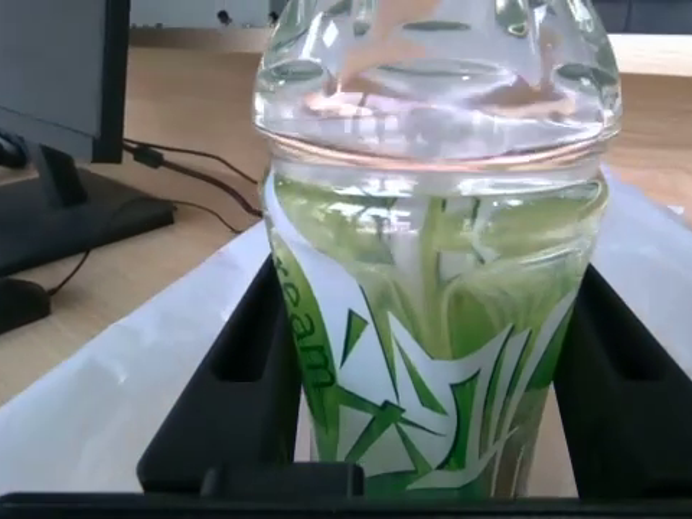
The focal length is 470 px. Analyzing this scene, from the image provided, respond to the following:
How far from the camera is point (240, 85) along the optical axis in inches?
19.46

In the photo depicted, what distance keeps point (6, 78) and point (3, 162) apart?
1.038ft

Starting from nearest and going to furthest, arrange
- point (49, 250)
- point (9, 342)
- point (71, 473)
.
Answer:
1. point (71, 473)
2. point (9, 342)
3. point (49, 250)

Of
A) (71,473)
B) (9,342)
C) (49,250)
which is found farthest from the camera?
(49,250)

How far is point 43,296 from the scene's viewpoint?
11.54 inches

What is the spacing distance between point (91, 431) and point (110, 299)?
10.8 cm

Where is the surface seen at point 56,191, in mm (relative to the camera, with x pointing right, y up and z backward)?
(-240, 57, -414)

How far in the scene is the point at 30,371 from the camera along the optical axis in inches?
9.51

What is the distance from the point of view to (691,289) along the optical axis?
11.05 inches

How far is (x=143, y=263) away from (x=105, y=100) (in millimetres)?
118

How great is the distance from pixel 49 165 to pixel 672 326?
49.4 cm

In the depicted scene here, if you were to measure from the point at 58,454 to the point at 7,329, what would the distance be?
0.112m

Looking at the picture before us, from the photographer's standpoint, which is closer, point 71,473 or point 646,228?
point 71,473

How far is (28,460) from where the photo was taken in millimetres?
193

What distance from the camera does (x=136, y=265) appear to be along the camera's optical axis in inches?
13.02

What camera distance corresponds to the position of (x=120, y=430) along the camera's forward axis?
204 millimetres

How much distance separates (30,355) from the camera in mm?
252

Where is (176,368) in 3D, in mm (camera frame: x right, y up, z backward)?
(-81, -53, -234)

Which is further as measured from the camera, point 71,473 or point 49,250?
point 49,250

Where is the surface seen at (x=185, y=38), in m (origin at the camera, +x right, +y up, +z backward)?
(-0.145, 0.202, -0.441)

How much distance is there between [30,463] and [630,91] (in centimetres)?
36.5

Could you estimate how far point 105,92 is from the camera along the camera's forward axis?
25.4cm
